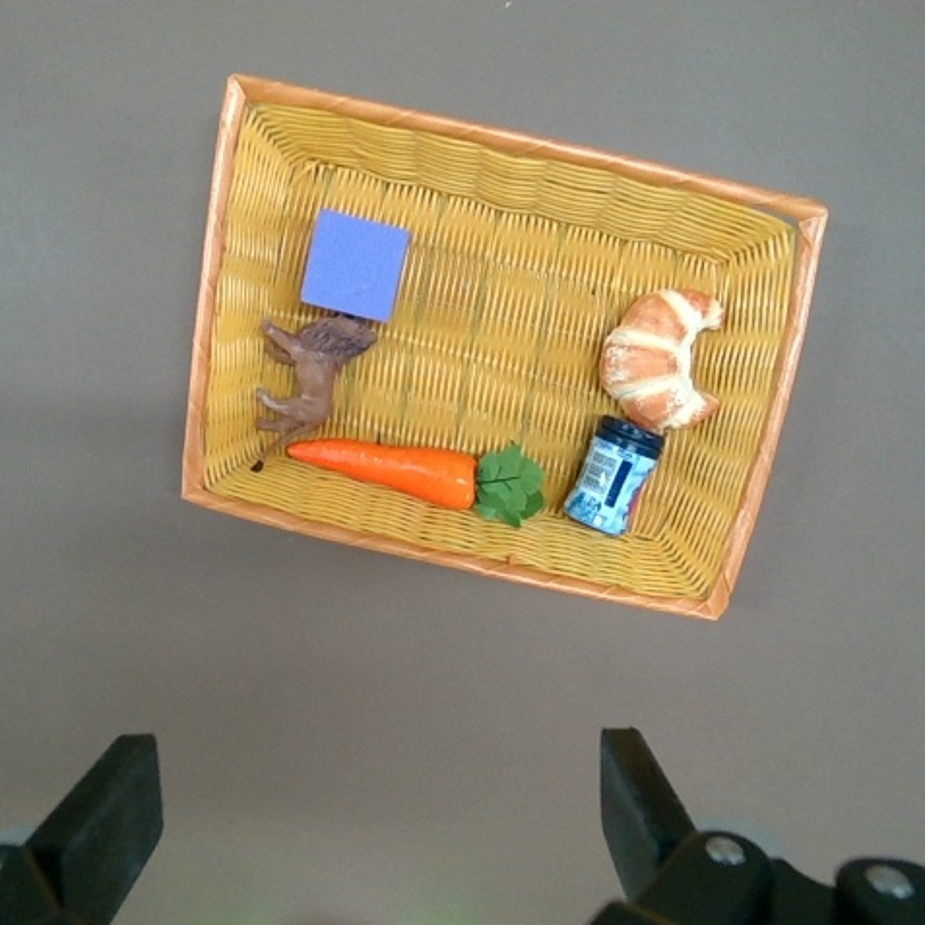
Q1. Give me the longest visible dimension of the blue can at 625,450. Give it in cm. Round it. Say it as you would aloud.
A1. Eight centimetres

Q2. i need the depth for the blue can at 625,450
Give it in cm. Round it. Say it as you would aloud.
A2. Fifty-two centimetres

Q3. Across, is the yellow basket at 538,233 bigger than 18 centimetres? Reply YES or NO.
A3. YES

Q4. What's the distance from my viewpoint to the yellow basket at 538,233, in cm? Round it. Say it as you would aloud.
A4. Fifty-four centimetres

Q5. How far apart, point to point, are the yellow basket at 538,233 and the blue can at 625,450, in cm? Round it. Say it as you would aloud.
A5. Seventeen centimetres

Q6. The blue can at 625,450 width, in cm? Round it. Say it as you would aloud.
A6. Four centimetres

